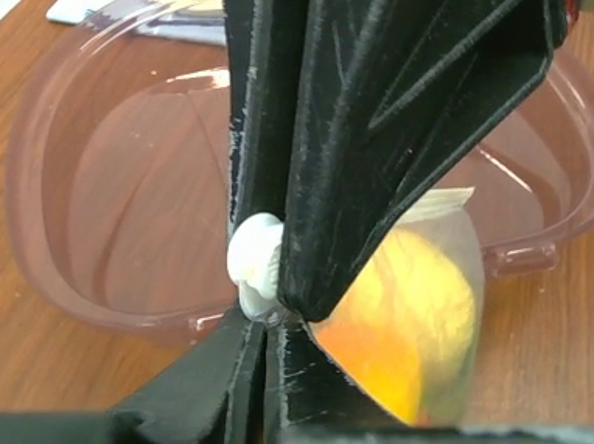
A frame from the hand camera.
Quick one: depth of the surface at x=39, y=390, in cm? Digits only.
42.9
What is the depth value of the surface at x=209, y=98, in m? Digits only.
0.606
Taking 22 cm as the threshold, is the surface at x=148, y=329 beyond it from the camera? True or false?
true
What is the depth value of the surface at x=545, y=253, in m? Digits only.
0.378
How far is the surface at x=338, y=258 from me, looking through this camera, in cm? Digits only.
11.5
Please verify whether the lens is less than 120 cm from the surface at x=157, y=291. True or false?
true
